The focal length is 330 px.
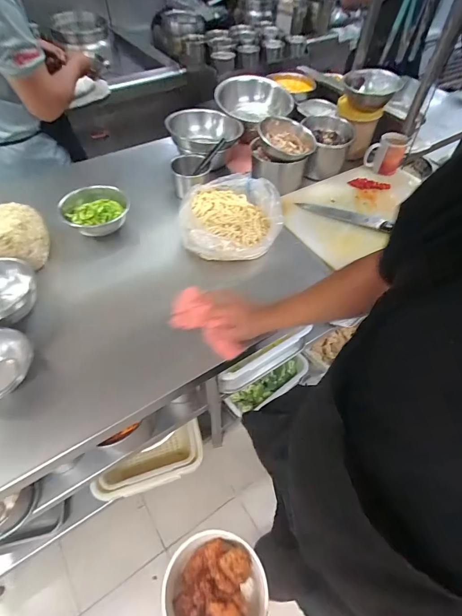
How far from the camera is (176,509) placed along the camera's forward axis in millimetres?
1238

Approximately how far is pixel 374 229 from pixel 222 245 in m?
0.431

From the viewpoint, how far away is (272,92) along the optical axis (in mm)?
1166

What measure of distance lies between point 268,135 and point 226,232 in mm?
384

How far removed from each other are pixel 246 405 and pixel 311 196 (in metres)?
0.766

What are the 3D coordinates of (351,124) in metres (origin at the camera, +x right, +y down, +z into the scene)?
(0.401, -0.610, 1.087)

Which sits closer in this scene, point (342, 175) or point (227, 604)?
point (227, 604)

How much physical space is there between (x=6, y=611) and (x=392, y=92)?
2.101 metres

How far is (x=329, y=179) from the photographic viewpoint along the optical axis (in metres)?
1.049

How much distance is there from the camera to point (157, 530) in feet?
3.940

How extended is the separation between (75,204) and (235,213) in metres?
0.441

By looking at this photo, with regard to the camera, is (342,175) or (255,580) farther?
(342,175)

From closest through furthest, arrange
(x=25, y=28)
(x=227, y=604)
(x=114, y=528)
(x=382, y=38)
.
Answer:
(x=227, y=604), (x=25, y=28), (x=382, y=38), (x=114, y=528)

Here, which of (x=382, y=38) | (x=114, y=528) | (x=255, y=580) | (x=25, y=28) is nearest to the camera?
(x=255, y=580)

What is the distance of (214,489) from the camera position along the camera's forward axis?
129.0 centimetres

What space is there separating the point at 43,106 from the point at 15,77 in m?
0.118

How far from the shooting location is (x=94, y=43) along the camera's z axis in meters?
1.925

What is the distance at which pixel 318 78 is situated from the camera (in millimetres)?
1333

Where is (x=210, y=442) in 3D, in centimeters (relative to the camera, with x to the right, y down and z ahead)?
(-8.6, 55.4, 134.6)

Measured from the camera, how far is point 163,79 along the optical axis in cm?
197.7

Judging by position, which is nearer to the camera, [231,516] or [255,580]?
[255,580]

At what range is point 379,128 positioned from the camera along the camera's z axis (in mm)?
1130

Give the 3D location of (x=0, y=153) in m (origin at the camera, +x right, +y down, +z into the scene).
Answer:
(-0.785, -0.527, 1.114)
